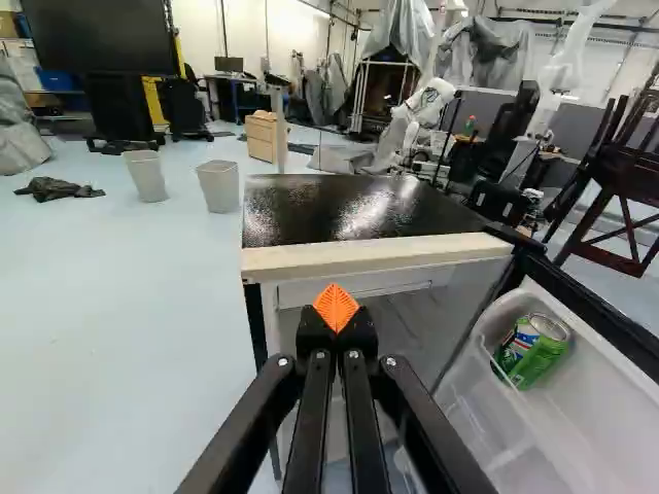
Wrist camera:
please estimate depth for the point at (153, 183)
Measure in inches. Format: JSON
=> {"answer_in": 77}
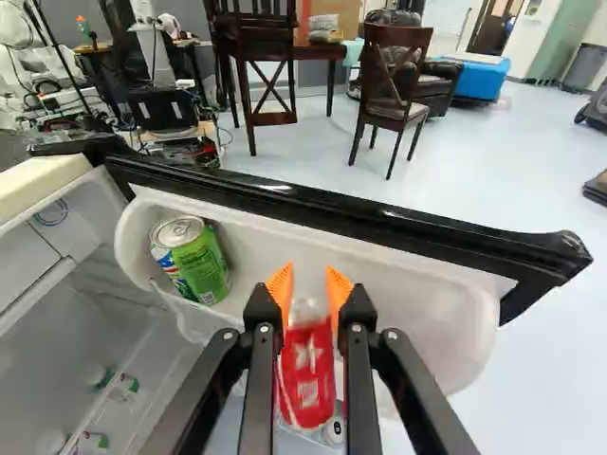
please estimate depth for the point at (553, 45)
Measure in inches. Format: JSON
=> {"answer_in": 152}
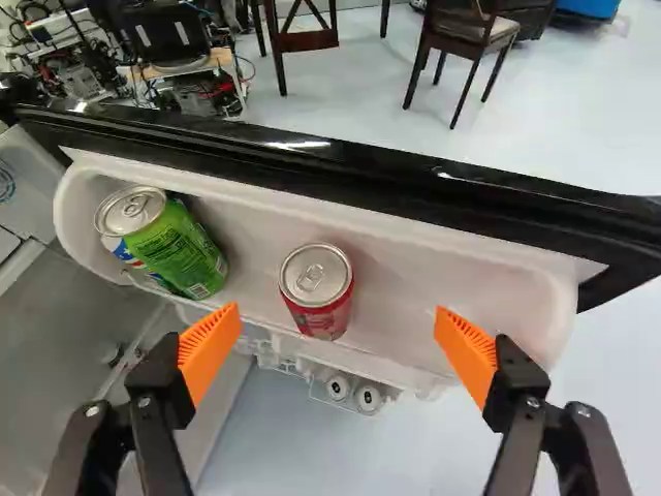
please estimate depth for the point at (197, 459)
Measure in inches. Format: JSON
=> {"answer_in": 24}
